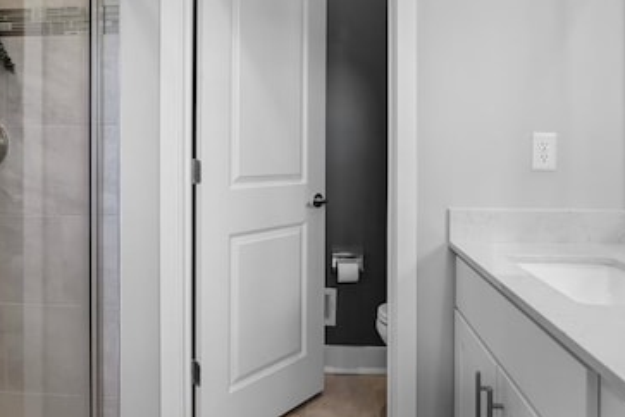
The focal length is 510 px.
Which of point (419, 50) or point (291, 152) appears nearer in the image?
point (419, 50)

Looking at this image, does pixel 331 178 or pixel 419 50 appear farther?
pixel 331 178

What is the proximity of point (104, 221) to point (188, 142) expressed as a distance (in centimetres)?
40

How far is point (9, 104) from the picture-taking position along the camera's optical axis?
1424 millimetres

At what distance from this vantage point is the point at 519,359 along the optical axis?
1067mm

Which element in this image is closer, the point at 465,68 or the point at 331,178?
the point at 465,68

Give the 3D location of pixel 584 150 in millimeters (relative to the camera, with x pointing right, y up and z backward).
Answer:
(866, 192, -1635)

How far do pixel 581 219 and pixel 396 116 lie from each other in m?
0.67

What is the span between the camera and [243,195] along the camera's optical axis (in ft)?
6.50

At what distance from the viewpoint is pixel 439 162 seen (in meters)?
1.67

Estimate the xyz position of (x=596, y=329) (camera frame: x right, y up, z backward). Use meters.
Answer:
(0.43, -0.18, -0.81)

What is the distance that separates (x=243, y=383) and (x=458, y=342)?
88cm

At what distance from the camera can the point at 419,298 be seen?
5.62 feet

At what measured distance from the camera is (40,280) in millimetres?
1570

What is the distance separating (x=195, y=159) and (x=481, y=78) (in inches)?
40.0

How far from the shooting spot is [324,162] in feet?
8.17

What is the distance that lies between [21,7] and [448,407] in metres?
1.81

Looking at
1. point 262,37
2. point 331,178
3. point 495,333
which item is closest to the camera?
point 495,333

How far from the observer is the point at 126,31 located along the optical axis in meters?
1.69

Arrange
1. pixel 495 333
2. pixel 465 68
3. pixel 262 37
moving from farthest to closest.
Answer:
pixel 262 37
pixel 465 68
pixel 495 333

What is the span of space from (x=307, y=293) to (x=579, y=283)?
1.24 metres

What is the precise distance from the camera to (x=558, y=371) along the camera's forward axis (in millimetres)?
873

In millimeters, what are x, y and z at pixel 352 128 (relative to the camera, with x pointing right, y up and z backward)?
(210, 440, -2706)
